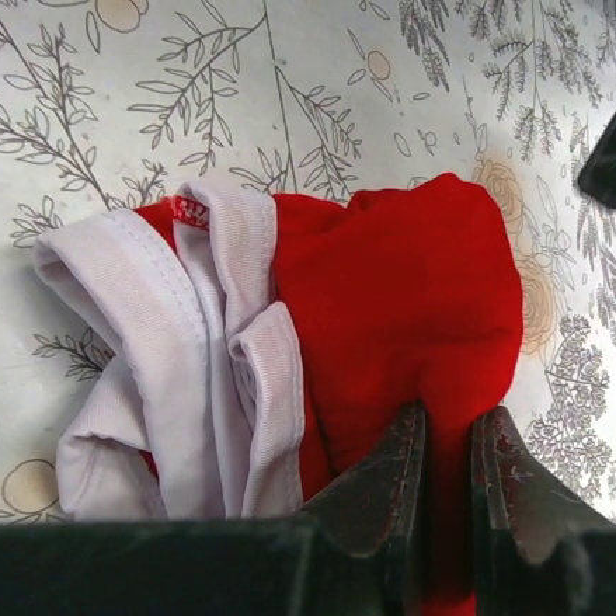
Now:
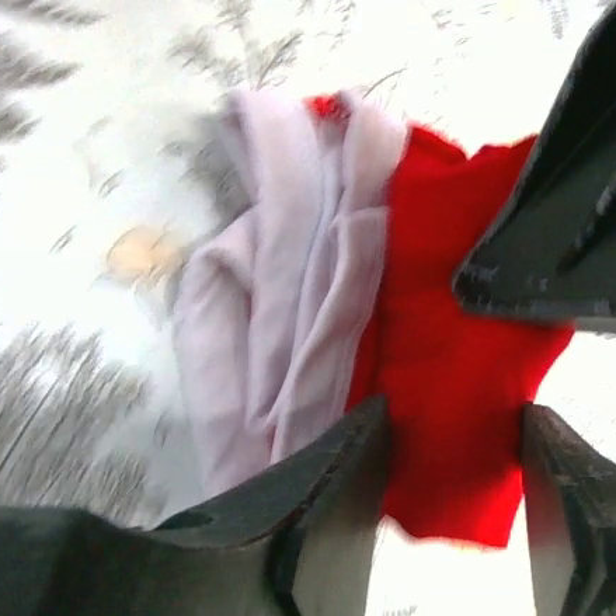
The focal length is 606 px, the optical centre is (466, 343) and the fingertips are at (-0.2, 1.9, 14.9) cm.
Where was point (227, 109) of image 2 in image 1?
[43, 258]
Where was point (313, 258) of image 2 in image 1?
[217, 387]
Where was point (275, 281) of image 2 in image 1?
[177, 429]
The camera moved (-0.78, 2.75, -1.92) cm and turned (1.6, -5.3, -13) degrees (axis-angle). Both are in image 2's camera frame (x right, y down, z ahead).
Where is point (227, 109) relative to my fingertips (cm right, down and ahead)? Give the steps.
Match in image 1: (43, 258)
Lens distortion: small
With the camera's turn undone = (43, 258) rotated by (-1.6, 5.3, 13) degrees = (149, 198)
Disparity in y = 198 - 109 = 89 px
Pixels from centre = 198 - 343 = -145 px
Depth = (focal length * move down - pixels from centre * move ahead) / disparity = (606 * 2.75 - (-145) * (-1.92)) / 89 = (1666.5 - 278.4) / 89 = 1388.1 / 89 = 15.6 cm
Right of the camera = (x - centre x) * depth / focal length = (227 - 466) * 15.6 / 606 = -6.2 cm
Down from the camera = (y - centre y) * depth / focal length = (109 - 343) * 15.6 / 606 = -6.0 cm
Offset = (right, down, depth) - fingertips = (-6.2, -6.0, 15.6) - (-0.2, 1.9, 14.9) = (-6.0, -7.9, 0.7) cm
Between the fingers? no
